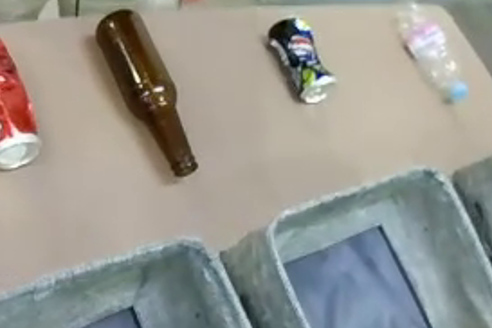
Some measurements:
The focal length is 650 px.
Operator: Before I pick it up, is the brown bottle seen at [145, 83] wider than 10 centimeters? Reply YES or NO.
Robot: NO.
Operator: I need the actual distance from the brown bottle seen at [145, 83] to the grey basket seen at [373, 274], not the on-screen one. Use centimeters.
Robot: 33.2 centimeters.
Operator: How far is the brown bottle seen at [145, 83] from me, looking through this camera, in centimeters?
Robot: 66.1 centimeters.
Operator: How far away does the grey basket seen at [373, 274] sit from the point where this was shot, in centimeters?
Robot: 72.2 centimeters.
